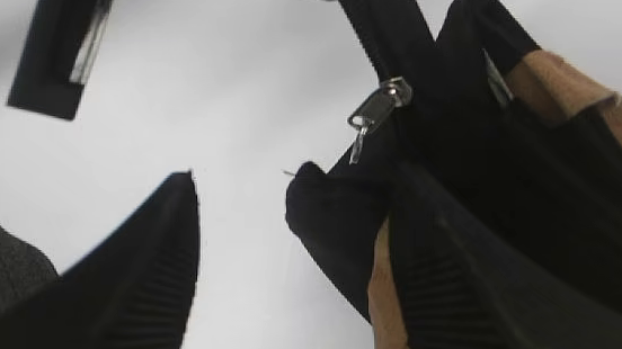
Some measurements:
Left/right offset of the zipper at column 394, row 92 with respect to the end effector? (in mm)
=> Right 30 mm.
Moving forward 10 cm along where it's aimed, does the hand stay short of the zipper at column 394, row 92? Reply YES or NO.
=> NO.
